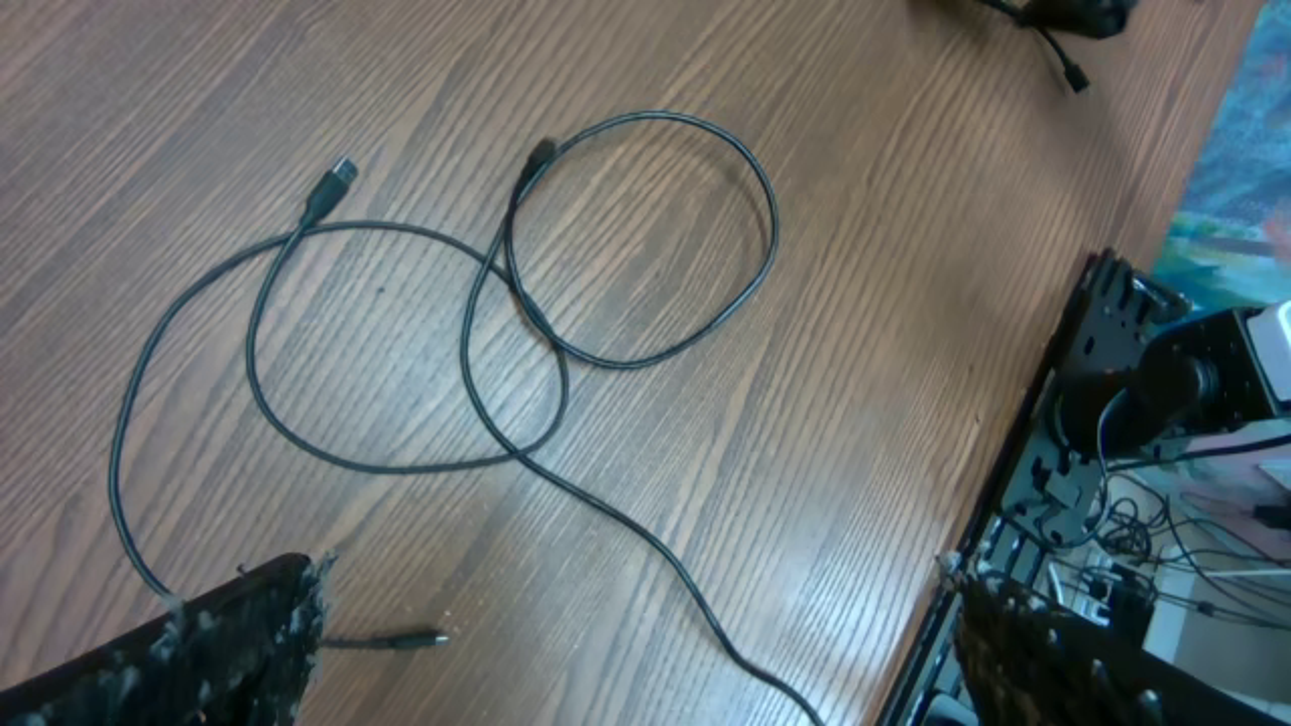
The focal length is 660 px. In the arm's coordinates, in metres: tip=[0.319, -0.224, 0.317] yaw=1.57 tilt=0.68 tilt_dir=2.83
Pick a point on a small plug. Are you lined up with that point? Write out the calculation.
Small plug: at (333, 184)
Where the gripper would land if it went straight down: (517, 509)
Gap right in the image ≈ -0.122 m
Gap up in the image ≈ 0.197 m
Image right, in the arm's axes = (cos(yaw), sin(yaw)) = (cos(1.57), sin(1.57)) = (0.001, 1.000)
Image up, in the arm's axes = (-sin(yaw), cos(yaw)) = (-1.000, 0.001)
Move = gap right * image right + gap up * image up = -0.122 * (0.001, 1.000) + 0.197 * (-1.000, 0.001) = (-0.197, -0.122) m
Goal = tip + move = (0.319, -0.224) + (-0.197, -0.122) = (0.122, -0.346) m
Length of the move = sqrt((-0.197)^2 + (-0.122)^2) = 0.232 m
Lined up (within 0.02 m)? 0.232 >= 0.02, so no
